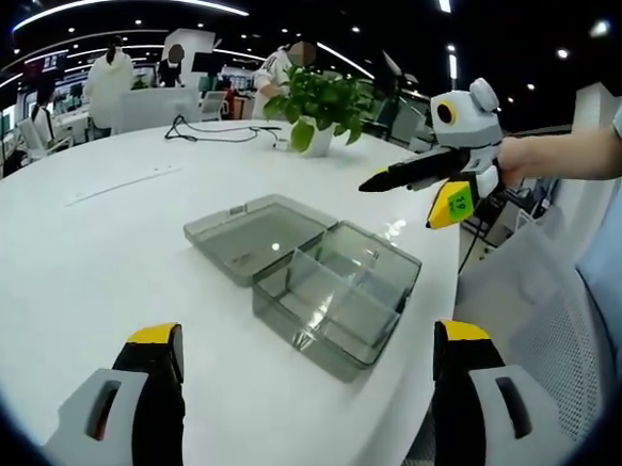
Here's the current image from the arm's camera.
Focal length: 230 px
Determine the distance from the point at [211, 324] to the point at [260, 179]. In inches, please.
Just about 13.5 in.
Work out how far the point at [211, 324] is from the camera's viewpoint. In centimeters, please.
Depth: 17.4 cm.
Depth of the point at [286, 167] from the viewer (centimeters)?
54.9 cm, roughly.
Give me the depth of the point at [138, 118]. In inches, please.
The depth is 27.9 in.
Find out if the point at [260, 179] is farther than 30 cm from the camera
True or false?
true
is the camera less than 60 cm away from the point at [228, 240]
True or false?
true
